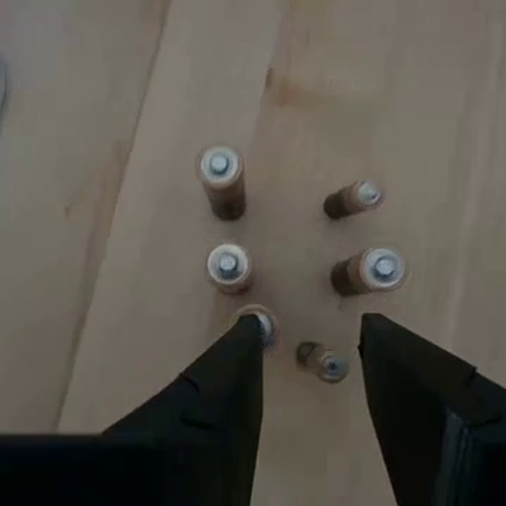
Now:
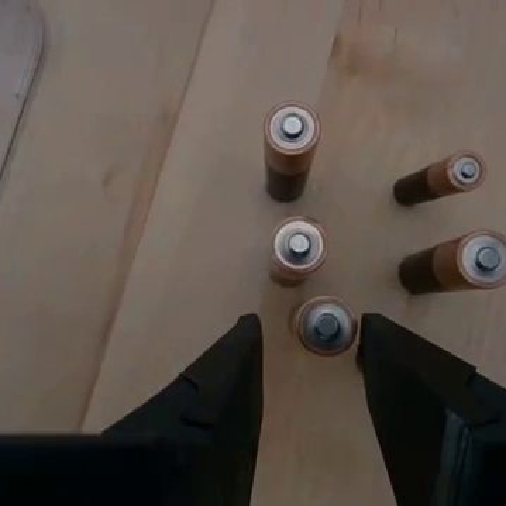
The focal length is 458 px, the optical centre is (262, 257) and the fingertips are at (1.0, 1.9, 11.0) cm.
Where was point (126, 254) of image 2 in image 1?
[89, 274]
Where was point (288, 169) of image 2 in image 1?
[222, 198]
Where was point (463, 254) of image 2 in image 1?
[363, 265]
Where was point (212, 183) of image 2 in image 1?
[163, 208]
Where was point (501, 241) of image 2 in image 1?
[394, 252]
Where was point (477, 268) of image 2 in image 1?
[376, 276]
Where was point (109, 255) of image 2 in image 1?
[73, 276]
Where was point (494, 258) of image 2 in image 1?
[389, 266]
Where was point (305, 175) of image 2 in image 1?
[241, 199]
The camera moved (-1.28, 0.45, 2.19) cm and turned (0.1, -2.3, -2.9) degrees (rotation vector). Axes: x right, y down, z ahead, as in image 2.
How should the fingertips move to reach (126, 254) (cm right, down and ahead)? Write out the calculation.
Match in image 1: (89, 274)
Lens distortion: small
With the camera's turn undone = (89, 274) rotated by (-0.1, 2.3, 2.9) degrees = (109, 266)
Disparity in x = 109 − 126 = -17 px
Pixels from centre = 109 − 262 = -153 px
Depth = (focal length × move right − pixels from centre × move ahead) ÷ disparity = (458 × (-1.28) − (-153) × 2.19) ÷ (-17) = (-586.24 − (-335.07)) ÷ (-17) = -251.17 ÷ (-17) = 14.8 cm
Right of the camera = (x − centre x) × depth ÷ focal length = (126 − 262) × 14.8 ÷ 458 = -4.4 cm
Down from the camera = (y − centre y) × depth ÷ focal length = (254 − 257) × 14.8 ÷ 458 = -0.1 cm
Offset = (right, down, depth) − fingertips = (-4.4, -0.1, 14.8) − (1.0, 1.9, 11.0) = (-5.4, -2.0, 3.8) cm
Between the fingers? no
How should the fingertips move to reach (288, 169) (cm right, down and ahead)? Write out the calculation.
Match in image 1: (222, 198)
Lens distortion: small
With the camera's turn undone = (222, 198) rotated by (-0.1, 2.3, 2.9) degrees = (243, 197)
Disparity in x = 243 − 288 = -45 px
Pixels from centre = 243 − 262 = -19 px
Depth = (focal length × move right − pixels from centre × move ahead) ÷ disparity = (458 × (-1.28) − (-19) × 2.19) ÷ (-45) = (-586.24 − (-41.61)) ÷ (-45) = -544.63 ÷ (-45) = 12.1 cm
Right of the camera = (x − centre x) × depth ÷ focal length = (288 − 262) × 12.1 ÷ 458 = 0.7 cm
Down from the camera = (y − centre y) × depth ÷ focal length = (169 − 257) × 12.1 ÷ 458 = -2.3 cm
Offset = (right, down, depth) − fingertips = (0.7, -2.3, 12.1) − (1.0, 1.9, 11.0) = (-0.3, -4.2, 1.1) cm
Between the fingers? no
